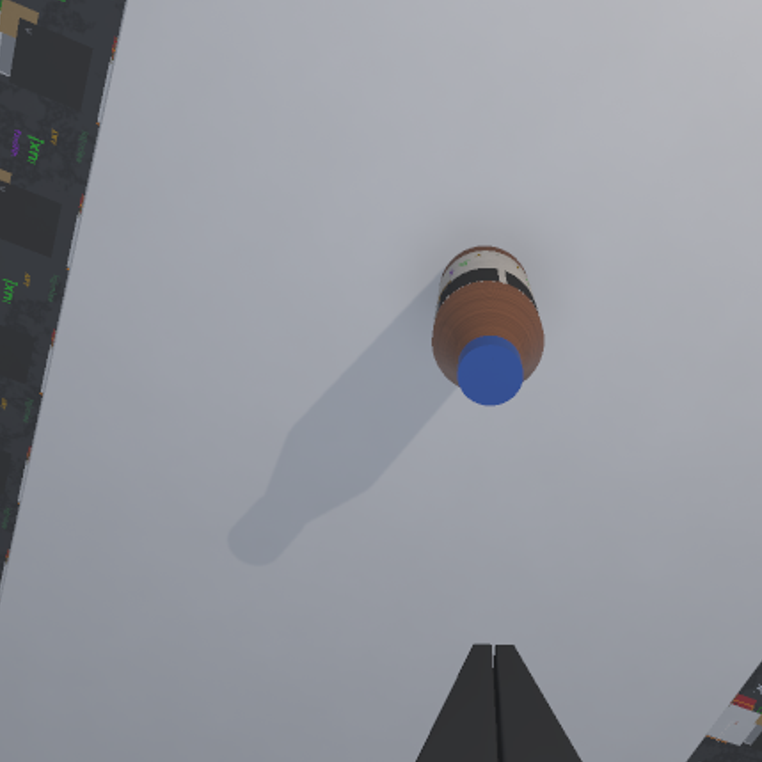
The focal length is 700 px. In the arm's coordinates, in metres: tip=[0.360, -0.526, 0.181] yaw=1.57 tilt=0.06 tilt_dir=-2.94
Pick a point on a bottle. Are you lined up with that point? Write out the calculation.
Bottle: at (487, 325)
Where the gripper would land: (479, 352)
Offset right in the picture ≈ 0.004 m
Offset up in the picture ≈ 0.006 m
Picture right, in the arm's axes = (cos(yaw), sin(yaw)) = (cos(1.57), sin(1.57)) = (0.001, 1.000)
Picture up, in the arm's axes = (-sin(yaw), cos(yaw)) = (-1.000, 0.001)
Move = offset right × picture right + offset up × picture up = 0.004 × (0.001, 1.000) + 0.006 × (-1.000, 0.001) = (-0.006, 0.004) m
Target = tip + move = (0.360, -0.526) + (-0.006, 0.004) = (0.354, -0.522) m
Distance to move = √((-0.006)² + 0.004²) = 0.007 m
Lined up (within 0.02 m)? 0.007 < 0.02, so yes
